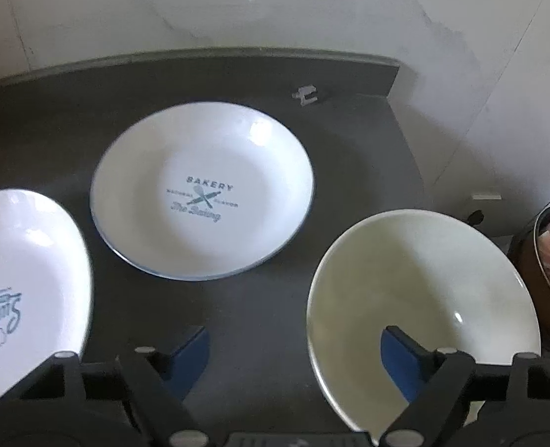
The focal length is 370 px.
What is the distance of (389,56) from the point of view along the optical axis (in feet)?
1.260

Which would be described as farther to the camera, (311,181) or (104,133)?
(104,133)

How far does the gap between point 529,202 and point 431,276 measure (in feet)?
2.117

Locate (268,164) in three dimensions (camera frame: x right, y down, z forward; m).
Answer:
(-0.006, -0.052, 0.320)

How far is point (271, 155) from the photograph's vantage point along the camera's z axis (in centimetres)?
32.0

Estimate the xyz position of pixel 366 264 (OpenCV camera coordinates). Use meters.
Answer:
(0.059, 0.026, 0.231)

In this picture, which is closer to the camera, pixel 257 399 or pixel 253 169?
pixel 257 399

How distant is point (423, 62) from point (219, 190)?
0.293m

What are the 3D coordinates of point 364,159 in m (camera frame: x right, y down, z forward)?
(0.088, -0.064, 0.355)

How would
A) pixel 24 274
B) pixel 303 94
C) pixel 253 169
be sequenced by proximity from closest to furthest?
pixel 24 274 → pixel 253 169 → pixel 303 94

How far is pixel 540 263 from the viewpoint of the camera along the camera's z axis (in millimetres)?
453

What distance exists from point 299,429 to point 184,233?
0.554 ft

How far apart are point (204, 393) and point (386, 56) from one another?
1.276 ft

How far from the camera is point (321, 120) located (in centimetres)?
38.0

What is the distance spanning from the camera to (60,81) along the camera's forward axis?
33.6 centimetres

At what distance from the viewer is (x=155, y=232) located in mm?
279

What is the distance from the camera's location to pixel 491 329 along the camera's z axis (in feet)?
0.712

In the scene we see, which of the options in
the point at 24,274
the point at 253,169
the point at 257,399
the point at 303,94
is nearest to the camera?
the point at 257,399

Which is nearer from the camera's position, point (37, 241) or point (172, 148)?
point (37, 241)

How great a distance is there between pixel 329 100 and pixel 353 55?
0.060 metres

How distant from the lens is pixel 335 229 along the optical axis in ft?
1.002

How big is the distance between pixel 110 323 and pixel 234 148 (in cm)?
18.4

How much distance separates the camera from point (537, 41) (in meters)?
0.351
